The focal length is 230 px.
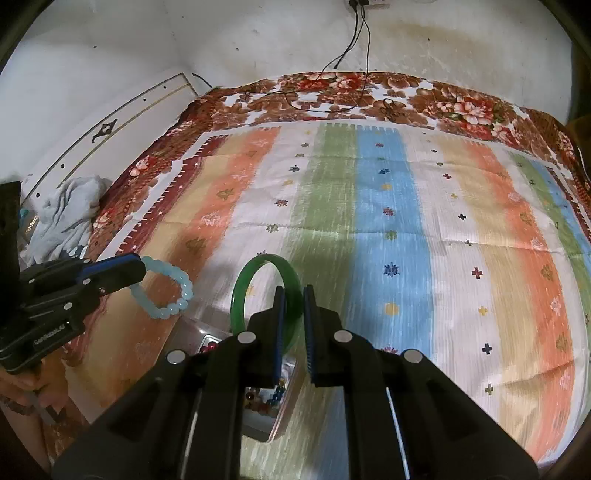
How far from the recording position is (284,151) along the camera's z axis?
0.533 meters

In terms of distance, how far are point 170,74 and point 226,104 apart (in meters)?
0.451

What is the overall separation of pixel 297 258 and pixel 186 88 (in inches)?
46.48

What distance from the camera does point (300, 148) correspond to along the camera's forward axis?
0.530m

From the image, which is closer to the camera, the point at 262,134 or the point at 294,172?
the point at 294,172

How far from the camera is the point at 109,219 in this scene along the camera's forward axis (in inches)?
18.90

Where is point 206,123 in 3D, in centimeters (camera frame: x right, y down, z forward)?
(-35.1, -45.7, 76.7)

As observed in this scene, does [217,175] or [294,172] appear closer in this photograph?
[294,172]

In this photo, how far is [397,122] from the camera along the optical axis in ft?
1.879

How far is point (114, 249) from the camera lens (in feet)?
1.317

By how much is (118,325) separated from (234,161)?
1.498 feet

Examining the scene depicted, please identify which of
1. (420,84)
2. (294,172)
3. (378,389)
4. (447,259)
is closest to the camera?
(378,389)

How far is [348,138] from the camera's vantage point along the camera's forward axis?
1.748 feet

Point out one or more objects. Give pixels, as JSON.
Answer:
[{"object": "shallow rectangular metal tray", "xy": [284, 417]}]

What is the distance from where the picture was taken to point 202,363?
6.8 cm

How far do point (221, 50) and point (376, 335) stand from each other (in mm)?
1306

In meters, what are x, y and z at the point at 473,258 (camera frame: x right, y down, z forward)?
(0.276, 0.030, 0.272)

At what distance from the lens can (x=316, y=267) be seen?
0.316m
